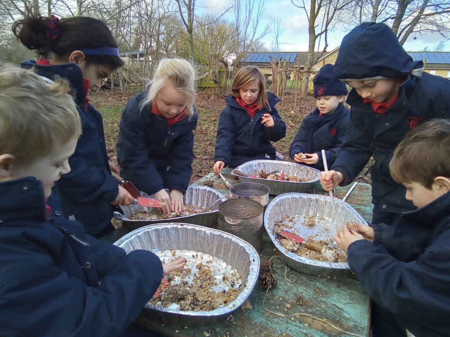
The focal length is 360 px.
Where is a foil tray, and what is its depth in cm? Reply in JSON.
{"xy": [203, 245], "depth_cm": 108.4}
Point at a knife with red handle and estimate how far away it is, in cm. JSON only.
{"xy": [137, 193], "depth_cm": 133.5}
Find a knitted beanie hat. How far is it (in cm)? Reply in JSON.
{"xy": [328, 83], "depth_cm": 178.6}
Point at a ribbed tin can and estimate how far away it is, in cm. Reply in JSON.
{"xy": [243, 220], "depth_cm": 99.9}
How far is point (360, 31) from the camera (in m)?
1.104
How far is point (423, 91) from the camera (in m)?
1.136
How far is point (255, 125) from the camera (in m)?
1.948
